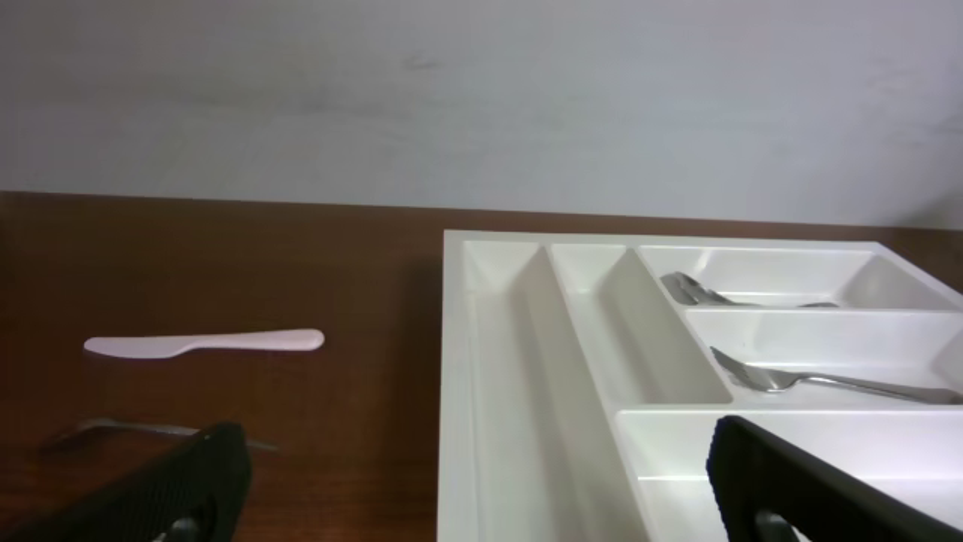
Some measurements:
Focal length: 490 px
If a divider were set up midway between the metal handle at (938, 393) and the fork at (763, 378), which compartment would the metal handle at (938, 393) end up in, from the camera's view: right or left? Format: JSON
=> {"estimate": "right"}
With image rows numbered from the top starting at zero, is the row number of the thin metal utensil at (703, 294) smaller than that of the fork at (763, 378)? Format: JSON
=> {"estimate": "yes"}
Suppose two copies of the fork at (763, 378) slid sideways at the same speed in opposite directions. Which way, right or left, is the one that exits the photo last going? Format: JSON
=> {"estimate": "left"}
Would a coin placed midway between the metal handle at (938, 393) and the thin metal utensil at (703, 294) be on the left of the thin metal utensil at (703, 294) in the photo? Format: JSON
=> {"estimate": "no"}
To crop the thin metal utensil at (703, 294) out of the photo while keeping the metal handle at (938, 393), which edge should you trim from: top or bottom? Format: JSON
=> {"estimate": "top"}
